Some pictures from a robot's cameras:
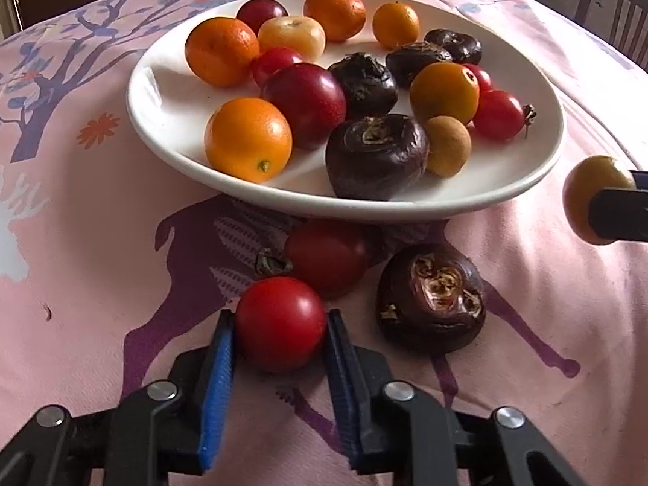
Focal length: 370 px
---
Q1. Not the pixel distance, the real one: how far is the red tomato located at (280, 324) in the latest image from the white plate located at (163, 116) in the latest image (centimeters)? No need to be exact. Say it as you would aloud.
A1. Fourteen centimetres

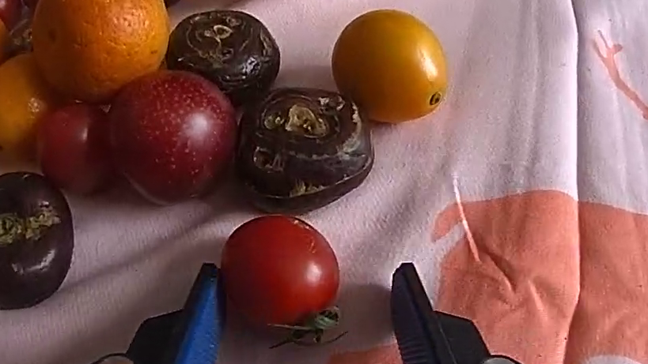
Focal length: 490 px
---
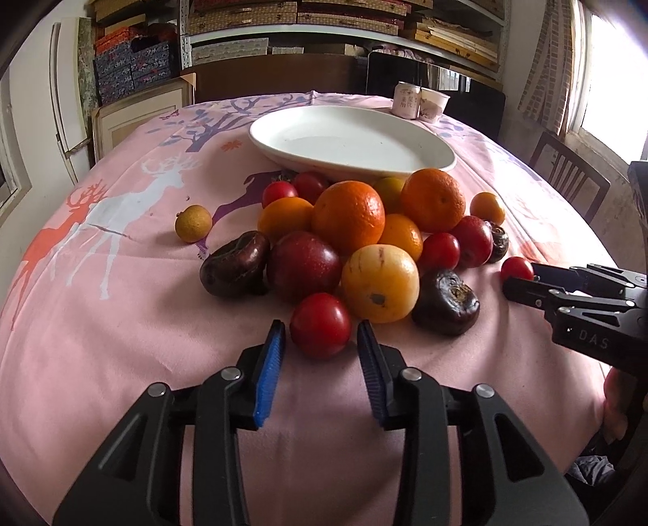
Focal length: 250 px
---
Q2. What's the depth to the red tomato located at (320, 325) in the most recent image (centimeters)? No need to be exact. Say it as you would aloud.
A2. Eleven centimetres

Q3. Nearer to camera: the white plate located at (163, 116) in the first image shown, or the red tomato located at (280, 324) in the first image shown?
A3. The red tomato

